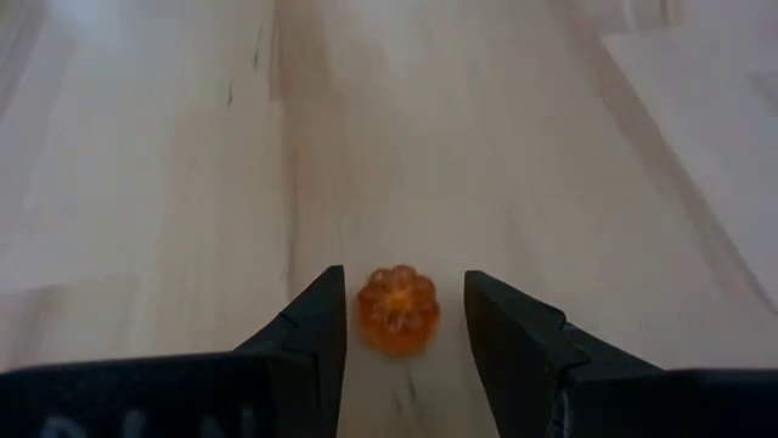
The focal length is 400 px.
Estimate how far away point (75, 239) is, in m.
0.129
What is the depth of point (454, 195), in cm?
13.3
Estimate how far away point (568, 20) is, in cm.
17.5
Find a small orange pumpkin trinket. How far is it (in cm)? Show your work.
Pixel: (398, 308)
Edge pixels: (394, 268), (403, 355)
Size in the image = √((403 − 394)² + (355 − 268)²) = 87 px
True size ≈ 2.5 cm
Depth = focal length × true size / size in the image = 400 × 2.5 / 87 = 11.5 cm
